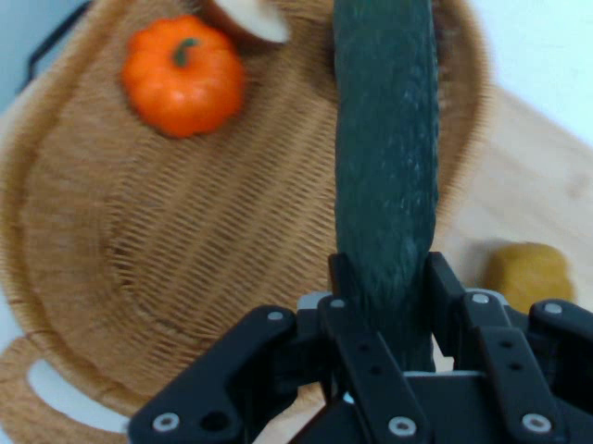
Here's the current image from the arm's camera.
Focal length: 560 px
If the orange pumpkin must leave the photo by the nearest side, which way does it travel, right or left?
left
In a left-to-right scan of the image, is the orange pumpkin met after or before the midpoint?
before
